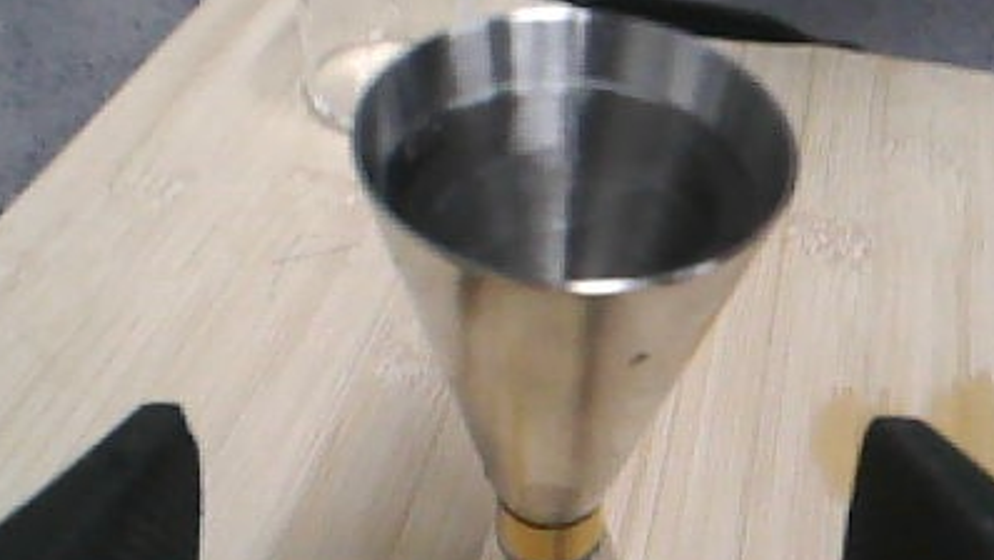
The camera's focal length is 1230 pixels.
The Euclidean distance from the gripper fingertips to the jigger @ 568,321 is 0.017 m.
